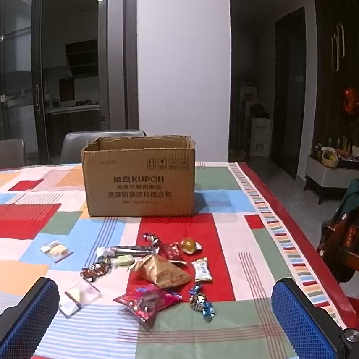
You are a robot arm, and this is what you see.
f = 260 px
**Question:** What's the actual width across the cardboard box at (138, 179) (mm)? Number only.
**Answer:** 232

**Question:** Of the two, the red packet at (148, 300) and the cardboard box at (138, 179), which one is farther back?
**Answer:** cardboard box

